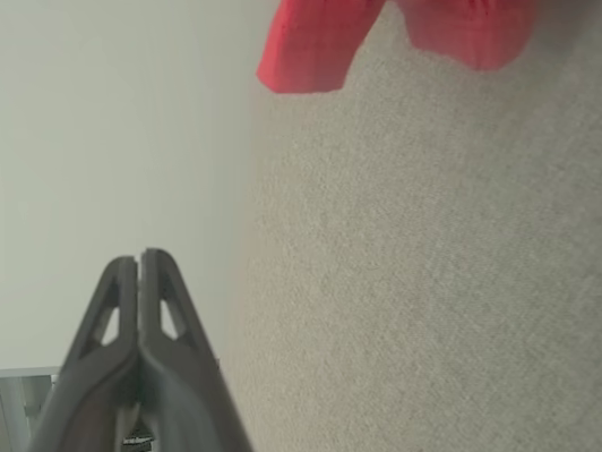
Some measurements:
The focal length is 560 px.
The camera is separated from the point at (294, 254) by 34.7 centimetres.
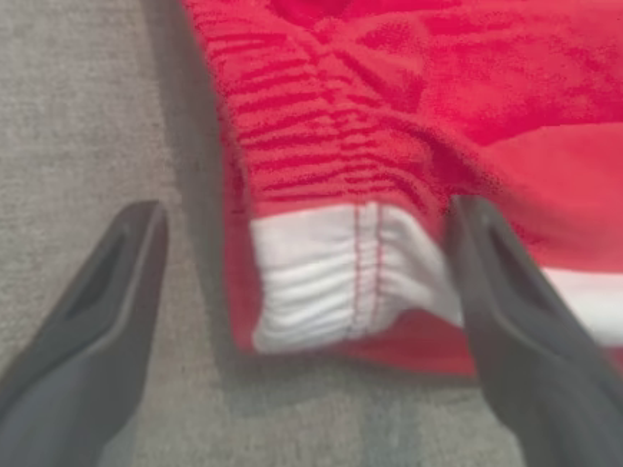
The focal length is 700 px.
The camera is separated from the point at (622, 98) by 15.8 centimetres.
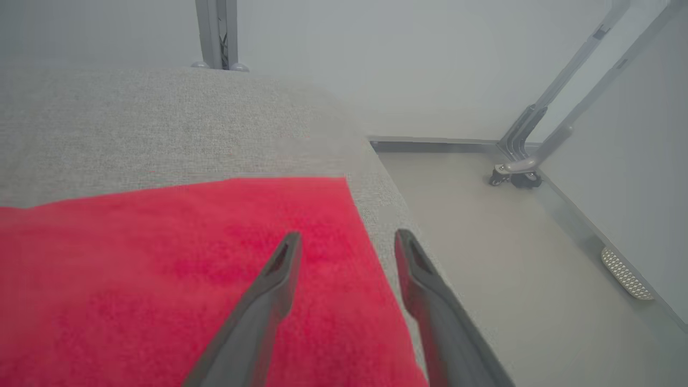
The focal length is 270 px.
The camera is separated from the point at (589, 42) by 67.7 centimetres.
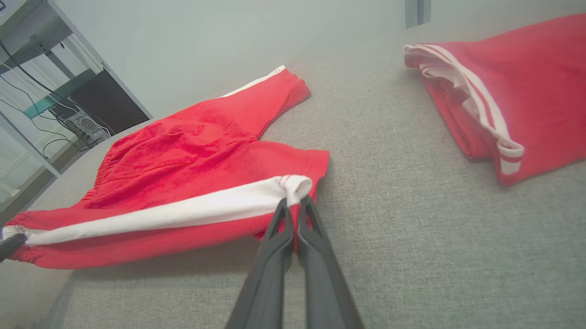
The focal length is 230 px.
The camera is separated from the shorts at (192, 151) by 27.4 centimetres.
